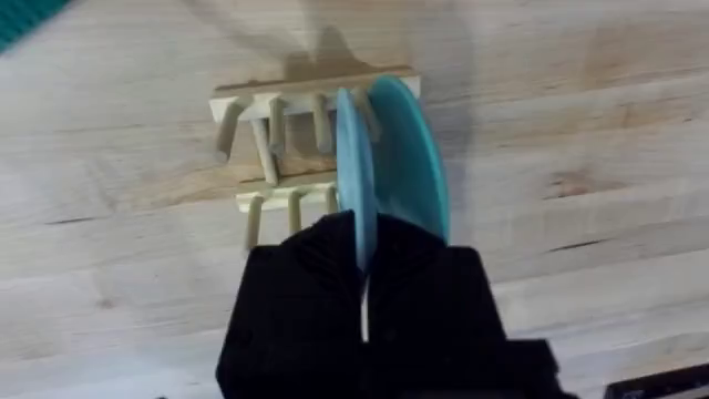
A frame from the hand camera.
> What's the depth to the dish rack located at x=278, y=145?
22.7 cm
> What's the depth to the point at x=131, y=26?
22.0 cm
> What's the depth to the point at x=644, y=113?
29.6 cm
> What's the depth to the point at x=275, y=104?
23.6 cm
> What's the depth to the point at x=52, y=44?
21.9 cm
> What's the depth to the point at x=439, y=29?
24.4 cm
